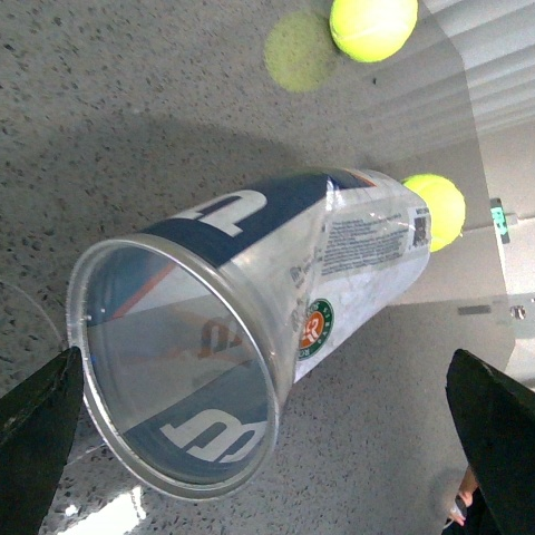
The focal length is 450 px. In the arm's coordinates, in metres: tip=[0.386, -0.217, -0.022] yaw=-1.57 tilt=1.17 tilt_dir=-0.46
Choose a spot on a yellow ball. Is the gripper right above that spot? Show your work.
Yellow ball: pixel (370, 28)
Where the gripper would land: (114, 394)
Gap right in the image ~ 0.162 m
Gap up in the image ~ 0.295 m
Image right, in the arm's axes = (cos(yaw), sin(yaw)) = (cos(-1.57), sin(-1.57)) = (0.001, -1.000)
Image up, in the arm's axes = (-sin(yaw), cos(yaw)) = (1.000, 0.001)
Move = gap right * image right + gap up * image up = 0.162 * (0.001, -1.000) + 0.295 * (1.000, 0.001) = (0.295, -0.162) m
Goal = tip + move = (0.386, -0.217) + (0.295, -0.162) = (0.681, -0.379) m
Distance to move = sqrt(0.295**2 + (-0.162)**2) = 0.337 m
Lined up (within 0.02 m)? 0.337 >= 0.02, so no
